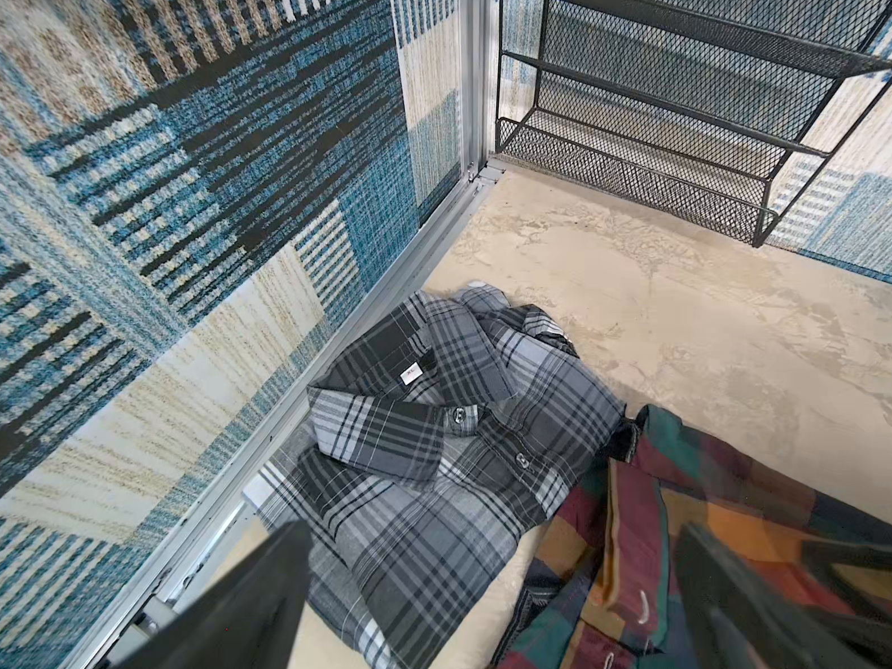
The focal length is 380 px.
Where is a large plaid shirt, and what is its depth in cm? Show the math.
Location: (427, 462)
Endpoints: (321, 379), (517, 540)
Apparent size = sqrt((517 - 321)**2 + (540 - 379)**2) = 254 px
Real size ~ 20.7 cm
Depth = focal length * real size / apparent size = 380 * 20.7 / 254 = 31.0 cm
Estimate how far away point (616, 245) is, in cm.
51.9
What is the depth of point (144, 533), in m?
0.333
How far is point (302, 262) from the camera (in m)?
0.389
